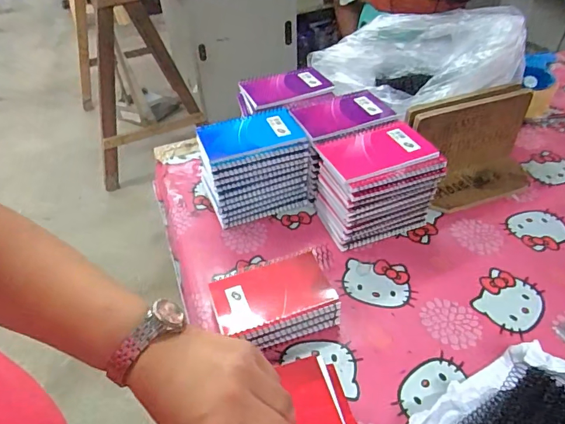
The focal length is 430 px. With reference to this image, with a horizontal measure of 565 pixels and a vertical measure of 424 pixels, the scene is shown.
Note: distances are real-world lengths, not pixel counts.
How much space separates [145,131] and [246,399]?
157.2 centimetres

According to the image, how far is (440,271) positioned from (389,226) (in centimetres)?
8.6

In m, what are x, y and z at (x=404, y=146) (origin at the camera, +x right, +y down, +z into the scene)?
(0.155, -0.083, 0.552)

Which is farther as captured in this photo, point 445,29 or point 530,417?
point 445,29

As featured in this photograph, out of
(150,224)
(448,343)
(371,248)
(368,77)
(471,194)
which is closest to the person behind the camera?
(448,343)

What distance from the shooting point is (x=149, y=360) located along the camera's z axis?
0.304 meters

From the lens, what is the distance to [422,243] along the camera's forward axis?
58.4 centimetres

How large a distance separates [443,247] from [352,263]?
12.7cm

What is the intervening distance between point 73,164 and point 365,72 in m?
1.712

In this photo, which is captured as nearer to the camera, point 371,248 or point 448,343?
point 448,343

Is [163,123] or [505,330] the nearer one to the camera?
[505,330]

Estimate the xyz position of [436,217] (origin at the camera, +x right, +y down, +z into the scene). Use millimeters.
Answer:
(219, 8, 614)

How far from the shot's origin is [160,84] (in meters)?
2.296

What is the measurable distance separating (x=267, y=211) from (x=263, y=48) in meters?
1.477

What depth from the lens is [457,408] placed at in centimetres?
40.7

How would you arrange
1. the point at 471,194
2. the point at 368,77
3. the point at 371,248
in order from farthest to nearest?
the point at 368,77 > the point at 471,194 > the point at 371,248

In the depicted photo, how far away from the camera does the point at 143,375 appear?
11.75 inches

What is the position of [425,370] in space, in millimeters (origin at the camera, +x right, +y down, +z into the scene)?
(150, 166, 453)

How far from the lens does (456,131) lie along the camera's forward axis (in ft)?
2.015

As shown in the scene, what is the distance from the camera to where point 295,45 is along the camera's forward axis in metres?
1.950

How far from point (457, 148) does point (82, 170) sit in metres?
1.779

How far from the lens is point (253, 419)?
0.929 ft

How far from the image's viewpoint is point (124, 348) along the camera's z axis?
305 mm
